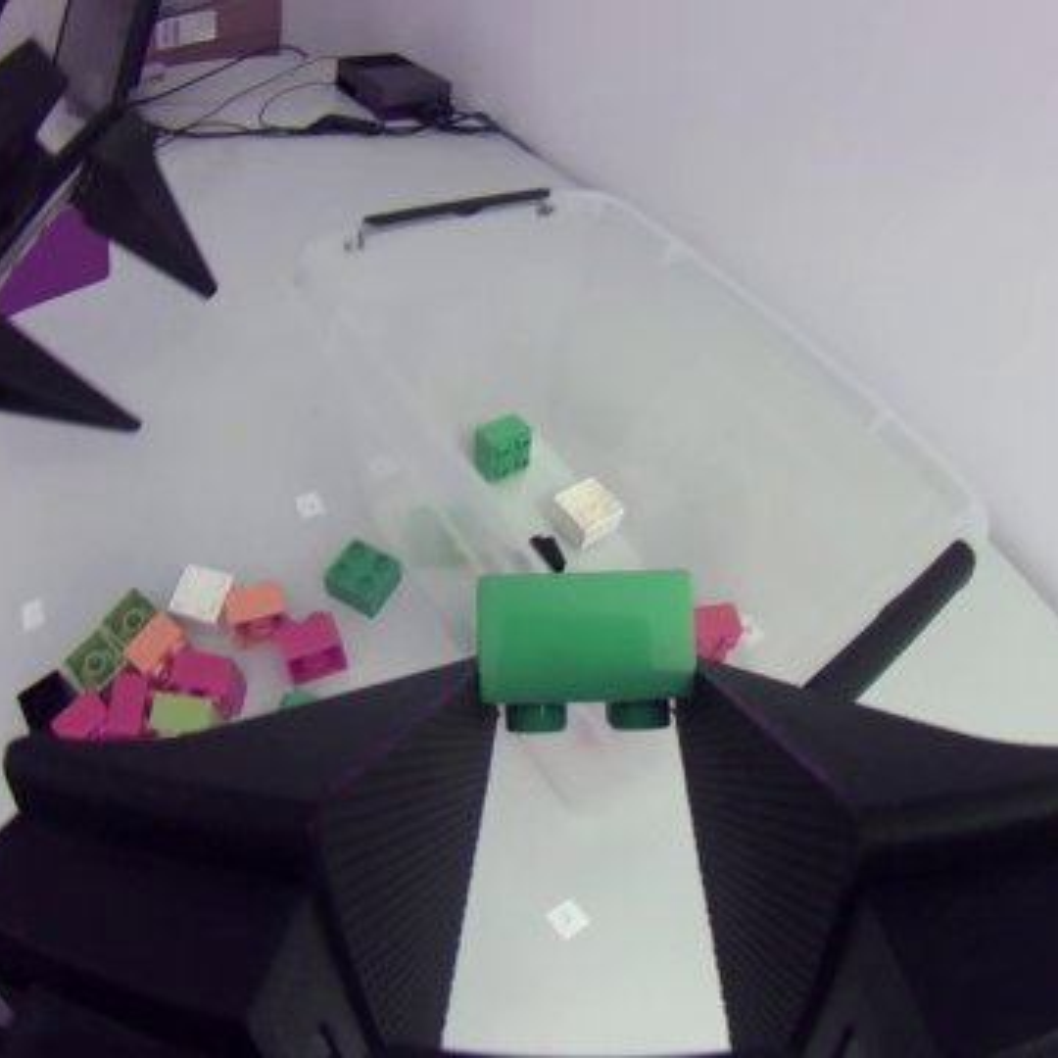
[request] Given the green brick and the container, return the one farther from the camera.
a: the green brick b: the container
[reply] b: the container
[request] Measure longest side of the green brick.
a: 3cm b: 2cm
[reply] a: 3cm
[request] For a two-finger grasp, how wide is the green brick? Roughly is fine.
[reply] 2cm
